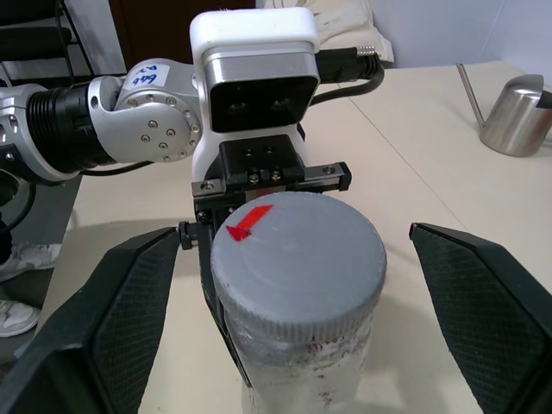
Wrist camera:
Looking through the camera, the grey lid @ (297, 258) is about 8.8 cm away.
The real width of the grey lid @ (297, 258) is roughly 4.6 cm.
